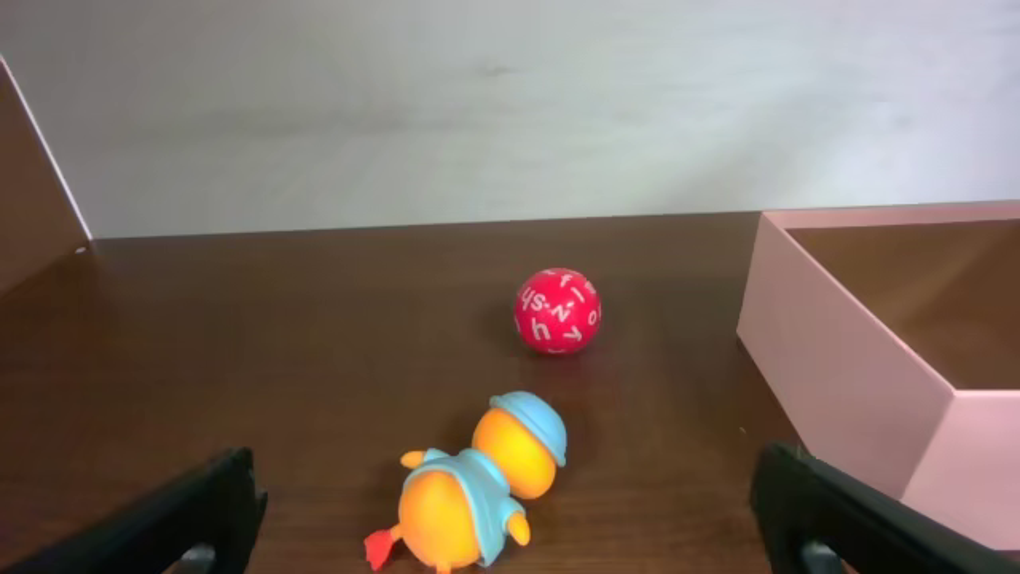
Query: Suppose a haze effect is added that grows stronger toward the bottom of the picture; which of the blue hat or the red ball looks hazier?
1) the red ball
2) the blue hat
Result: 2)
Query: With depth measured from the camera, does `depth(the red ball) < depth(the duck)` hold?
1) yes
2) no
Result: 2)
